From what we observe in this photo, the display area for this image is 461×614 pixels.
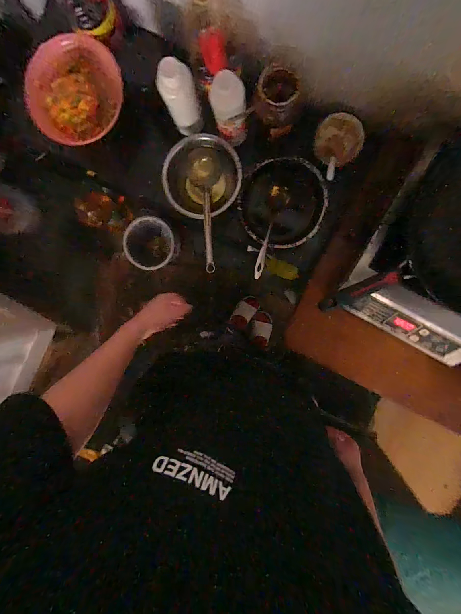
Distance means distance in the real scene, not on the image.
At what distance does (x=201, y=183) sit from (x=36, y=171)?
763 millimetres

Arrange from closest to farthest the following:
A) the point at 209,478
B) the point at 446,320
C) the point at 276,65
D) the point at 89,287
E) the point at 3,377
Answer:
the point at 209,478, the point at 276,65, the point at 446,320, the point at 3,377, the point at 89,287

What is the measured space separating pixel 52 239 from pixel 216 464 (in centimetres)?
121.1

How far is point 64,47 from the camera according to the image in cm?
63.9

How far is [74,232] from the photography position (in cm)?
116.9

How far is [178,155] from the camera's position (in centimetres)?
69.2

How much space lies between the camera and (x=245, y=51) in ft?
1.927

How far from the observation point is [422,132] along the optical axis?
23.00 inches

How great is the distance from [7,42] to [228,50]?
815 millimetres

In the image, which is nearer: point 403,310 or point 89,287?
point 403,310

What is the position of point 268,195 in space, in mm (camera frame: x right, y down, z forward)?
(101, -296, 727)

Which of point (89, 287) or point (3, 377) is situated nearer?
point (3, 377)

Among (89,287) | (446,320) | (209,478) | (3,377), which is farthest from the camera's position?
(89,287)

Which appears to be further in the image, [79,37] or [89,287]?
[89,287]

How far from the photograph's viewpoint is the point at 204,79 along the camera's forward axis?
0.609 metres

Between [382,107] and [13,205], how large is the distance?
50.58 inches

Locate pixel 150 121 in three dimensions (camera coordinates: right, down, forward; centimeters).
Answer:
(-24.6, -56.9, 84.4)

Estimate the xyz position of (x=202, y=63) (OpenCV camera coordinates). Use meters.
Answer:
(-0.060, -0.519, 0.586)

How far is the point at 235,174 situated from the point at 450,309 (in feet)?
2.102

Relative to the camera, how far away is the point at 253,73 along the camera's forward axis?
0.610 metres

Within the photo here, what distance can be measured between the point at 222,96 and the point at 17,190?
983mm

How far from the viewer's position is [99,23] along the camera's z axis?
645mm

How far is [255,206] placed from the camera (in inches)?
28.95
